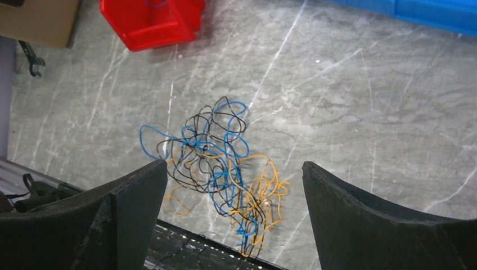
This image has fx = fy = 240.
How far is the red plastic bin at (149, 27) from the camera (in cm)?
34.0
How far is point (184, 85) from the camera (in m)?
0.363
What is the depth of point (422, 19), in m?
0.214
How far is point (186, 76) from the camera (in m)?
0.361
